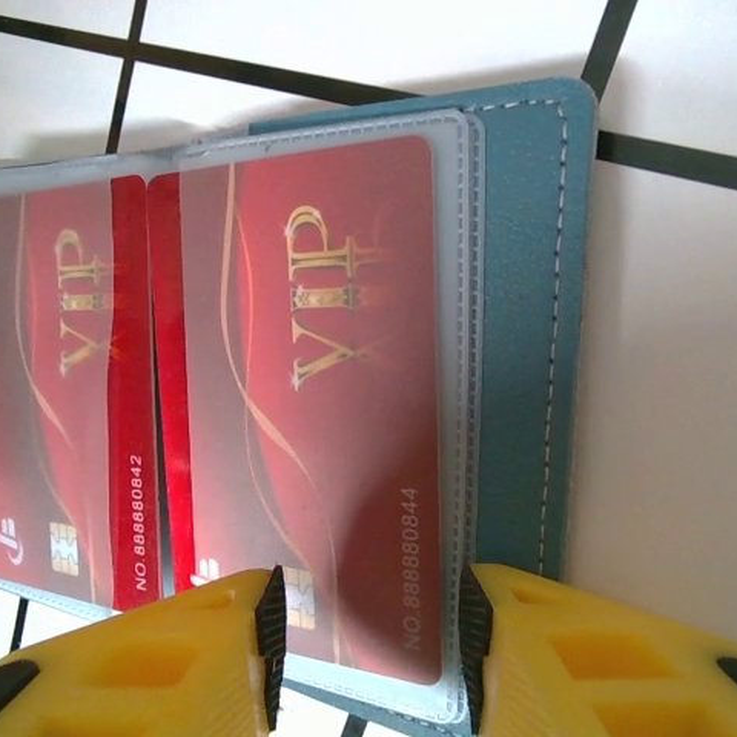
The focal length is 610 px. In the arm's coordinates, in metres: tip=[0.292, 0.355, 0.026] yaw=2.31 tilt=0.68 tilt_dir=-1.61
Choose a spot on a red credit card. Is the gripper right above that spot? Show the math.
Red credit card: at (295, 329)
Going straight down, the gripper lands at: (375, 596)
Offset right in the image ≈ -0.013 m
Offset up in the image ≈ 0.043 m
Image right, in the arm's axes = (cos(yaw), sin(yaw)) = (cos(2.31), sin(2.31)) = (-0.674, 0.739)
Image up, in the arm's axes = (-sin(yaw), cos(yaw)) = (-0.739, -0.674)
Move = offset right × image right + offset up × image up = -0.013 × (-0.674, 0.739) + 0.043 × (-0.739, -0.674) = (-0.023, -0.039) m
Goal = tip + move = (0.292, 0.355) + (-0.023, -0.039) = (0.269, 0.316) m
Distance to move = √((-0.023)² + (-0.039)²) = 0.045 m
Lined up (within 0.02 m)? 0.045 ≥ 0.02, so no
